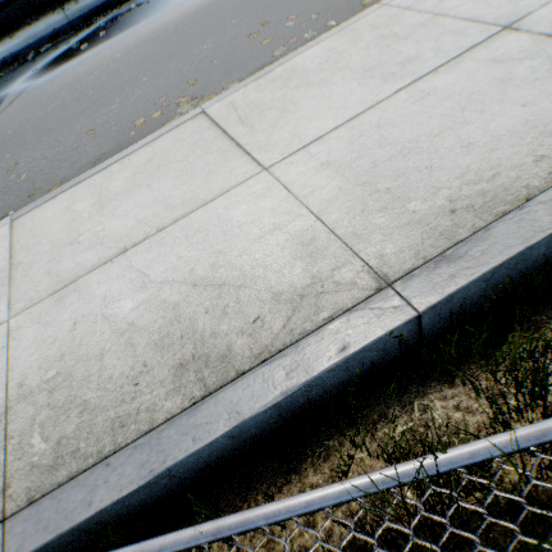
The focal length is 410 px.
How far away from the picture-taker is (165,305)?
2155 mm

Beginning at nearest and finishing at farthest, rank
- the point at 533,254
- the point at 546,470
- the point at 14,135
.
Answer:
1. the point at 546,470
2. the point at 533,254
3. the point at 14,135

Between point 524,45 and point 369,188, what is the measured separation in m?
1.48

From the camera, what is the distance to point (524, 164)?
6.61 ft

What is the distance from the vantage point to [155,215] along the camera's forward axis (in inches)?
110

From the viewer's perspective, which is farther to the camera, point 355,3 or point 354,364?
point 355,3

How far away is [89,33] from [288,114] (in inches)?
304

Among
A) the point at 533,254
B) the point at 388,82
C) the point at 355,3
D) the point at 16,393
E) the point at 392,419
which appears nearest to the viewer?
the point at 392,419

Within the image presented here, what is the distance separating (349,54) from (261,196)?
67.8 inches

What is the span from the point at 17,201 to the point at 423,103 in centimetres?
393

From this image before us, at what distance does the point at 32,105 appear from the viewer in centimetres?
660

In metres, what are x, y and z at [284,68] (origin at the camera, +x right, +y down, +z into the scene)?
(0.08, -1.75, 3.73)

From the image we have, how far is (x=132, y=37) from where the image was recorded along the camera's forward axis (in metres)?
7.29

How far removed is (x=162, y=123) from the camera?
439 centimetres

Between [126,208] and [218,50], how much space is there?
3.25m

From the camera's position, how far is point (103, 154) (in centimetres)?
436

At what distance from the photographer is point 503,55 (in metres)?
2.72

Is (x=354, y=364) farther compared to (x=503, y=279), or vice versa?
(x=503, y=279)

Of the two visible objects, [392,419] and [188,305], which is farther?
[188,305]

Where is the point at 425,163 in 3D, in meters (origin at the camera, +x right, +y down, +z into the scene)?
(0.79, -0.58, 2.26)

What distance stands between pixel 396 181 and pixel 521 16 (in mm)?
1767

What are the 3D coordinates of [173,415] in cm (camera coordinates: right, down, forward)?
(-43, 59, 166)

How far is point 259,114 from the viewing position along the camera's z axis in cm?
330
